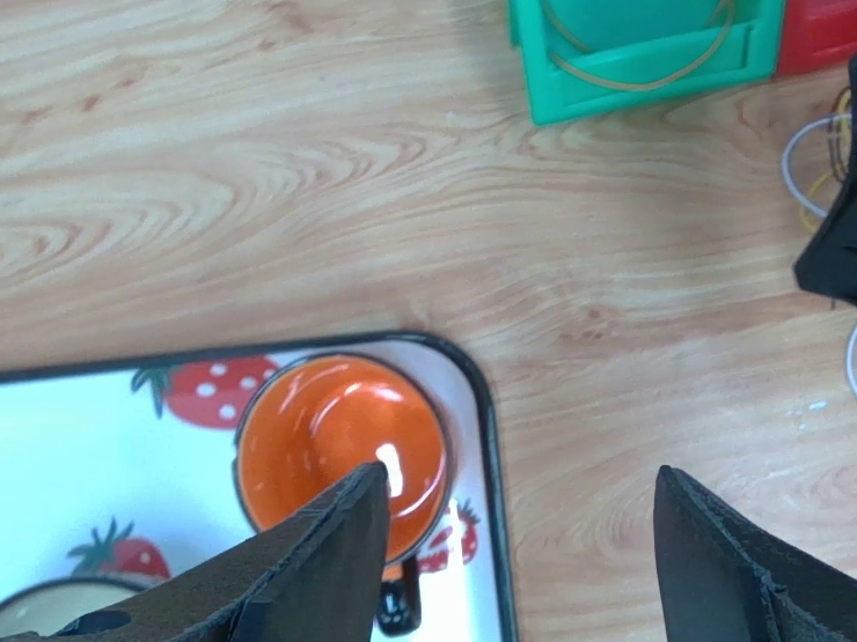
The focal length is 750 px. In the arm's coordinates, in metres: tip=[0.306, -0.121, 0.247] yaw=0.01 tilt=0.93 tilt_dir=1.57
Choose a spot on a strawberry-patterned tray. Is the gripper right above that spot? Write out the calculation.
Strawberry-patterned tray: pixel (22, 481)
Going straight down, the gripper lands at: (521, 456)
Offset right in the image ≈ -0.255 m
Offset up in the image ≈ -0.014 m
Image right, in the arm's axes = (cos(yaw), sin(yaw)) = (cos(0.01), sin(0.01)) = (1.000, 0.010)
Image up, in the arm's axes = (-sin(yaw), cos(yaw)) = (-0.010, 1.000)
Move = offset right × image right + offset up × image up = -0.255 × (1.000, 0.010) + (-0.014) × (-0.010, 1.000) = (-0.255, -0.017) m
New position = tip + move = (0.306, -0.121) + (-0.255, -0.017) = (0.051, -0.138) m
Distance to move = √((-0.255)² + (-0.017)²) = 0.256 m
Lined up (within 0.02 m)? 0.256 ≥ 0.02, so no
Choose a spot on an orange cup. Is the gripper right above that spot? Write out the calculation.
Orange cup: pixel (336, 415)
Going straight down, the gripper lands at: (521, 456)
Offset right in the image ≈ -0.076 m
Offset up in the image ≈ 0.019 m
Image right, in the arm's axes = (cos(yaw), sin(yaw)) = (cos(0.01), sin(0.01)) = (1.000, 0.010)
Image up, in the arm's axes = (-sin(yaw), cos(yaw)) = (-0.010, 1.000)
Move = offset right × image right + offset up × image up = -0.076 × (1.000, 0.010) + 0.019 × (-0.010, 1.000) = (-0.076, 0.018) m
New position = tip + move = (0.306, -0.121) + (-0.076, 0.018) = (0.230, -0.103) m
Distance to move = √((-0.076)² + 0.018²) = 0.078 m
Lined up (within 0.02 m)? 0.078 ≥ 0.02, so no
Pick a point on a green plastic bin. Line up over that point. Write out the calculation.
Green plastic bin: pixel (635, 10)
Going straight down, the gripper lands at: (521, 456)
Offset right in the image ≈ 0.057 m
Offset up in the image ≈ 0.232 m
Image right, in the arm's axes = (cos(yaw), sin(yaw)) = (cos(0.01), sin(0.01)) = (1.000, 0.010)
Image up, in the arm's axes = (-sin(yaw), cos(yaw)) = (-0.010, 1.000)
Move = offset right × image right + offset up × image up = 0.057 × (1.000, 0.010) + 0.232 × (-0.010, 1.000) = (0.055, 0.233) m
New position = tip + move = (0.306, -0.121) + (0.055, 0.233) = (0.361, 0.112) m
Distance to move = √(0.055² + 0.233²) = 0.239 m
Lined up already (within 0.02 m)? 0.239 ≥ 0.02, so no
